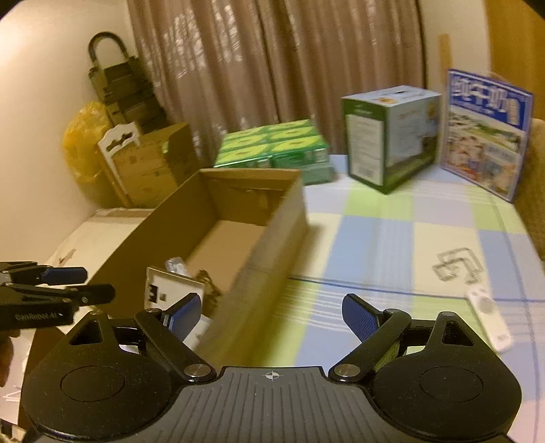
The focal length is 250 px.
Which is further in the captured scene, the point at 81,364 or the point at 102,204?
the point at 102,204

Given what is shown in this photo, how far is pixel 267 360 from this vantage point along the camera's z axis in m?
0.308

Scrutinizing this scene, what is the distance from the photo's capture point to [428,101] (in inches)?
18.10

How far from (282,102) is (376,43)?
656 millimetres

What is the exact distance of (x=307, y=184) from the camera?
1.986ft

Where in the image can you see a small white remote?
(489, 319)

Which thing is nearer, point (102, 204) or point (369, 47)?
point (369, 47)

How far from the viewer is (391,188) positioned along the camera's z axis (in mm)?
526

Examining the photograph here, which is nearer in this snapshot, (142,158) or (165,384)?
(165,384)

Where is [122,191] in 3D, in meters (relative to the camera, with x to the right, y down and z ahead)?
(-0.865, -0.262, 1.291)

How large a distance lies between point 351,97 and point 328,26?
1027mm

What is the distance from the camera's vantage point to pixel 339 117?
138.5cm

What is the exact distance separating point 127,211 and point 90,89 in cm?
94.3

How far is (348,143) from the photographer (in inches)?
21.55

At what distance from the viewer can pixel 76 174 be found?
3.926 feet

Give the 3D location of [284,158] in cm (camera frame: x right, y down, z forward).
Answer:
(2.9, -17.4, 55.7)

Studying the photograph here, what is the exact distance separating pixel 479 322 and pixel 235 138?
709 millimetres

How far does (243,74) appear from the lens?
4.436ft
